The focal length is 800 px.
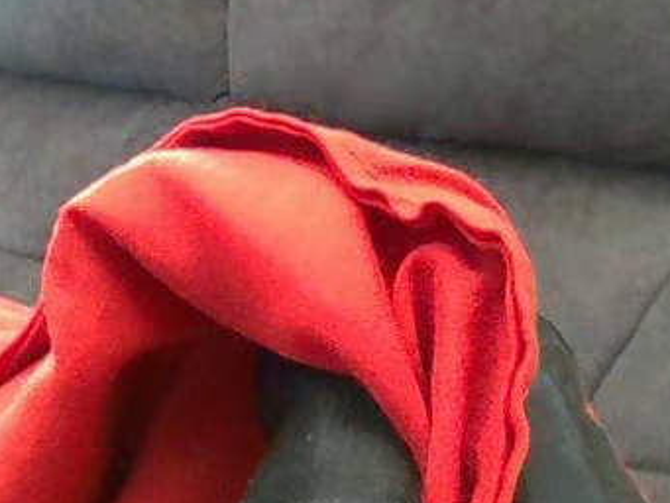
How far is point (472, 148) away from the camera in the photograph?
561mm

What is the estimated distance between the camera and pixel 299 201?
0.221ft

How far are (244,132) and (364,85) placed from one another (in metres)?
0.528

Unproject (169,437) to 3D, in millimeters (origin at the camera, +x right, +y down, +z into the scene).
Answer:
(-18, 21, 86)

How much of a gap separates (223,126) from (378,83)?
51.9 centimetres

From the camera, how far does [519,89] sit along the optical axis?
1.698 feet

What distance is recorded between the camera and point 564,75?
19.56 inches

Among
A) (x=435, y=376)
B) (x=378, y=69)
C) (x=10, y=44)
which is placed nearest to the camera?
(x=435, y=376)

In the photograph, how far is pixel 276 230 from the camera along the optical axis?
6.5 cm

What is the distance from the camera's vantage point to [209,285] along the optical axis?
6.7 cm

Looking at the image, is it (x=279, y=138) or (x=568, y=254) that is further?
(x=568, y=254)

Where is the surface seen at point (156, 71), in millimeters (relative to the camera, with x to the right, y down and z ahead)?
(-171, -170, 753)

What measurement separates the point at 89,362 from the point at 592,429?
0.146 ft

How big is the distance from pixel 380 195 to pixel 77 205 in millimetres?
27

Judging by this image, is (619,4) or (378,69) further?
(378,69)

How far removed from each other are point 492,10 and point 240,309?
487 millimetres

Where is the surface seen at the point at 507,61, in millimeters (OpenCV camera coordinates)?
(108, -119, 516)

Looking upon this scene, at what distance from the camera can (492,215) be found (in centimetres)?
6.6

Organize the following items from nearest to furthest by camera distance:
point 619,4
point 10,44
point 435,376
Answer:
point 435,376
point 619,4
point 10,44

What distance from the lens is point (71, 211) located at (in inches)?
2.80

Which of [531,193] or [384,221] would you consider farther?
[531,193]

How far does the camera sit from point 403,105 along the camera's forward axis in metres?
0.578

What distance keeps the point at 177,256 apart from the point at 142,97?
0.751m
